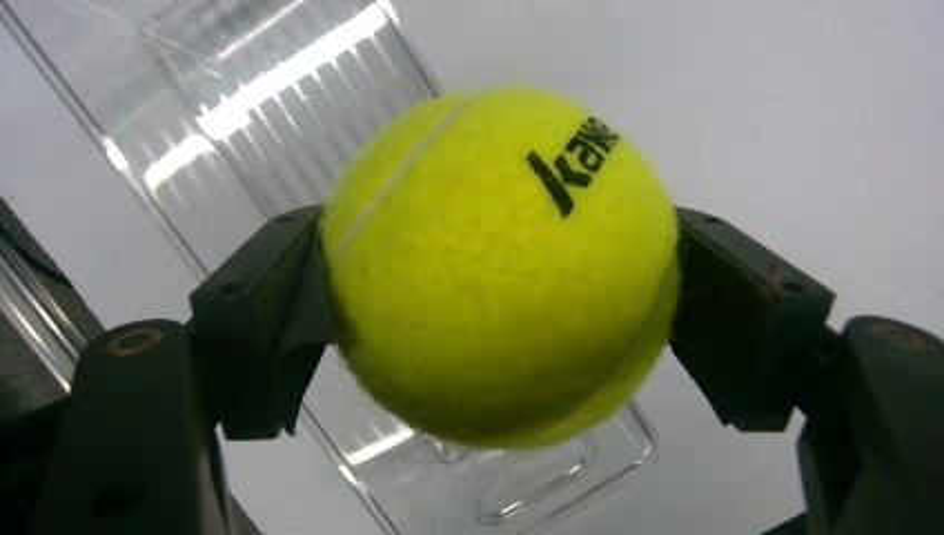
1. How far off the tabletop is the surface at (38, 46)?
0.0 inches.
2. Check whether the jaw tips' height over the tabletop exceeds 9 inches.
No.
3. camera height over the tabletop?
9.0 inches.
